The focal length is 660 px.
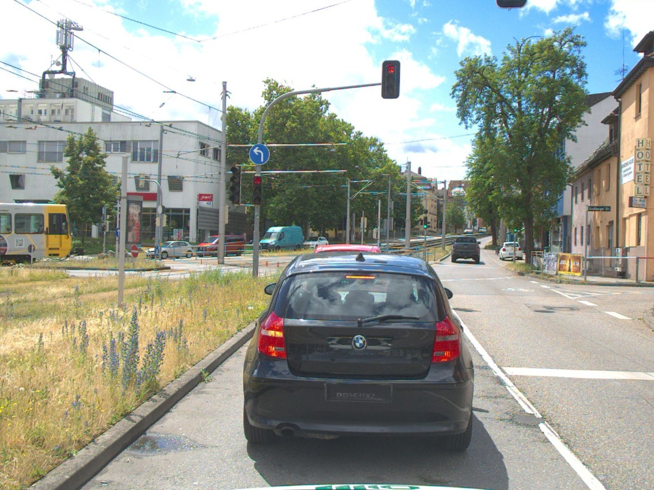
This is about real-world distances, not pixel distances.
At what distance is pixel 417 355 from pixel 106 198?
200 ft

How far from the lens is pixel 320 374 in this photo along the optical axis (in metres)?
4.44

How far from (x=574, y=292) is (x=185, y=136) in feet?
178

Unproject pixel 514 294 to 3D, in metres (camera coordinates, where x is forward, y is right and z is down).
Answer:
(20.24, 5.75, 1.46)

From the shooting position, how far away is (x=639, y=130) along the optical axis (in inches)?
1105

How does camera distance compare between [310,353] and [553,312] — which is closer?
[310,353]

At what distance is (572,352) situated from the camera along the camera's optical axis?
31.4 ft

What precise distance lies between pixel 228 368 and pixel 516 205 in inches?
1302

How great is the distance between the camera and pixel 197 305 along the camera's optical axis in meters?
11.8

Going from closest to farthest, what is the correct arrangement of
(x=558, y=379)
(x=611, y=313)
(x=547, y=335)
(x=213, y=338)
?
1. (x=558, y=379)
2. (x=213, y=338)
3. (x=547, y=335)
4. (x=611, y=313)

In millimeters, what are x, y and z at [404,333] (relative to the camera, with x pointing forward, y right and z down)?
(4390, 516, 562)

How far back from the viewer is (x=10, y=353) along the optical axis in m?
7.88

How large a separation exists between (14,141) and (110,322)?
71464 mm

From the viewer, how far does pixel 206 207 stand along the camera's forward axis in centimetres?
7101

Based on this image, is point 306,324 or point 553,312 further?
point 553,312

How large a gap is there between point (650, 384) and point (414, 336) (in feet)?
14.5

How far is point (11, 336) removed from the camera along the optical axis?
8.90m

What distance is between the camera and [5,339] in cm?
881

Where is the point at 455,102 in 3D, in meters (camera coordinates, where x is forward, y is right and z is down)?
(38.33, 7.49, -7.93)

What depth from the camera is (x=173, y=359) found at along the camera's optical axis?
7.18 m

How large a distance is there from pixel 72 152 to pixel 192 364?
59071mm

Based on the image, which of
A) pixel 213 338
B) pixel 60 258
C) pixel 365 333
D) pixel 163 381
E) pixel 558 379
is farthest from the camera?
pixel 60 258

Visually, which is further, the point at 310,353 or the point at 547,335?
the point at 547,335
